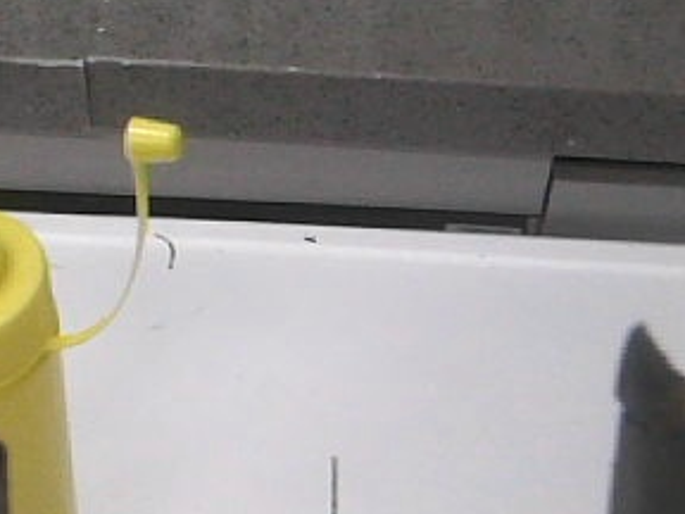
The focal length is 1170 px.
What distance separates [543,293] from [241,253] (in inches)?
5.69

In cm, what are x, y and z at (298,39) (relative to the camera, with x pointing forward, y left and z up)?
(54.9, 2.1, 10.3)

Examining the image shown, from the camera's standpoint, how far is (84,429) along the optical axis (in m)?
0.480

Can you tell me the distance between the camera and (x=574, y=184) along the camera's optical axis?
58.0 centimetres

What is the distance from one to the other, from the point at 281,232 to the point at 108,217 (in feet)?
0.286

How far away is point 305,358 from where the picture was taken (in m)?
0.519

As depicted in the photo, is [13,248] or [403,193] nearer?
[13,248]

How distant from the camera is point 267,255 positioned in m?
0.568

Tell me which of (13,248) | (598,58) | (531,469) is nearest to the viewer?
(13,248)

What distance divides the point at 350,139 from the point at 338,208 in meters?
0.054

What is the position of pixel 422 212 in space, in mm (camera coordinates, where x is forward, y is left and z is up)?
(595, -40, 22)

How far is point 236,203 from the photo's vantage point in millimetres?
592

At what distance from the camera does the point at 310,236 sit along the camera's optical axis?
581mm

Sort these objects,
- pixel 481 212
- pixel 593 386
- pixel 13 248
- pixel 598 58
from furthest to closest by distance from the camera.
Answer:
pixel 481 212 > pixel 598 58 > pixel 593 386 > pixel 13 248

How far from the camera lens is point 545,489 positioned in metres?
0.474

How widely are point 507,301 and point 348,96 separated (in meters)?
0.121

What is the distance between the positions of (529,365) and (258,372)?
0.389ft

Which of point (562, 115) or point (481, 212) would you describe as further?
point (481, 212)

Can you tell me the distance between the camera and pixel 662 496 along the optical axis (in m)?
0.099

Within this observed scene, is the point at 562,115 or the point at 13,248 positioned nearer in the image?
the point at 13,248

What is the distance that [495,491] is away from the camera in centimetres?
47.1

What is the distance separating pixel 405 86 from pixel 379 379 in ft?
0.431

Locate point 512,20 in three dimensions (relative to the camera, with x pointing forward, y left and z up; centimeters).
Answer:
(57.7, -8.4, 11.7)
